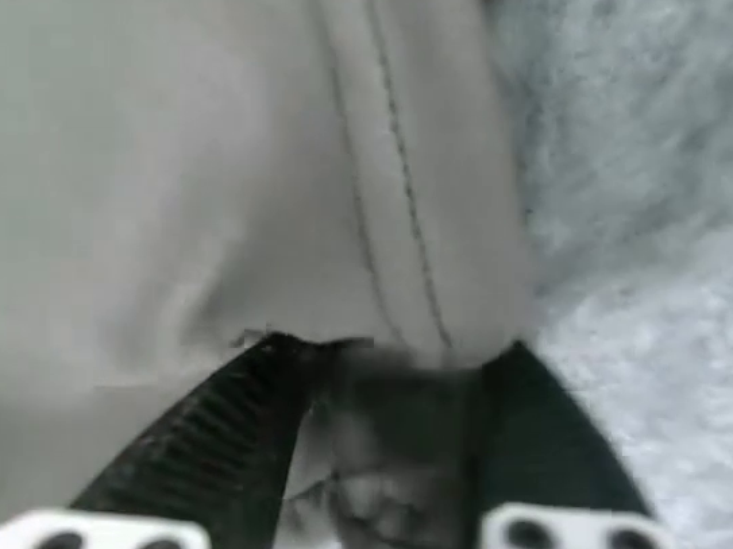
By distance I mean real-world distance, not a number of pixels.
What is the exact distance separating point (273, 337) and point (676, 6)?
9.1 centimetres

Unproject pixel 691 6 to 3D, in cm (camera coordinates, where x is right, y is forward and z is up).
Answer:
(4.5, 8.4, 3.7)

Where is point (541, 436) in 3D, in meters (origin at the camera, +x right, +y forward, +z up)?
(0.027, 0.094, -0.025)

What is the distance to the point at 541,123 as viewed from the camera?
0.311ft

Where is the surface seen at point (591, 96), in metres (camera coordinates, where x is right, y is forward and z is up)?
(0.034, 0.092, 0.027)

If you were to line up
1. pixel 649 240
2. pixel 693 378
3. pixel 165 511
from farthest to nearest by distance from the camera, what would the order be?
1. pixel 693 378
2. pixel 649 240
3. pixel 165 511

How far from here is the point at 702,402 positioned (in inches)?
5.18

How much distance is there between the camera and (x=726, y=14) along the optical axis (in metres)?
0.084

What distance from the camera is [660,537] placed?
0.075 m

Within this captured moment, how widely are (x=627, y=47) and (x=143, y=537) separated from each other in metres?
0.092

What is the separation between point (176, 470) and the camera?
0.297ft

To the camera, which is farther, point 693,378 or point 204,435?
point 693,378

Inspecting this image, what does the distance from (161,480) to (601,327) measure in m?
0.083

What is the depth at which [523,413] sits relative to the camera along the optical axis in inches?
3.93

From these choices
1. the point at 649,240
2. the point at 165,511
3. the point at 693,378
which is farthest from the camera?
the point at 693,378

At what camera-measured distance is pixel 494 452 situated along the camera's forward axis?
0.302 feet

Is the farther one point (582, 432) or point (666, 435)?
point (666, 435)

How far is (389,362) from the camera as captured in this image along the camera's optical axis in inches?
4.79

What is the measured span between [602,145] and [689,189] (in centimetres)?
1.8

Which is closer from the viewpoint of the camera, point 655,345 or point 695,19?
point 695,19

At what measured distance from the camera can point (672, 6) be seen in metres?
0.084

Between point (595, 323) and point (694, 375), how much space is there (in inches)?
1.05
